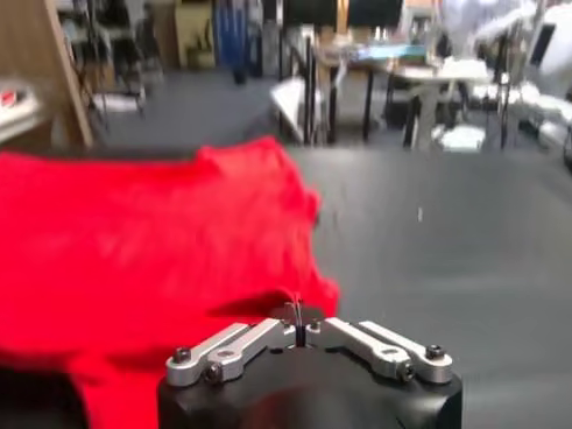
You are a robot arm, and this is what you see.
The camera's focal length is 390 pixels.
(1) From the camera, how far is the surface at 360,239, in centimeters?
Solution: 48.1 centimeters, roughly.
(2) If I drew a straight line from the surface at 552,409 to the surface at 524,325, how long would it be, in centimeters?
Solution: It's about 9.0 centimeters.
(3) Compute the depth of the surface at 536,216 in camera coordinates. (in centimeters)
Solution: 55.1 centimeters or so.
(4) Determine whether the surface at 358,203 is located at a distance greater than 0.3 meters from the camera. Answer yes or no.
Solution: Yes
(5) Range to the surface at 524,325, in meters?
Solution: I'd estimate 0.342 meters.
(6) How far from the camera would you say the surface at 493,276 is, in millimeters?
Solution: Maybe 413 millimeters.
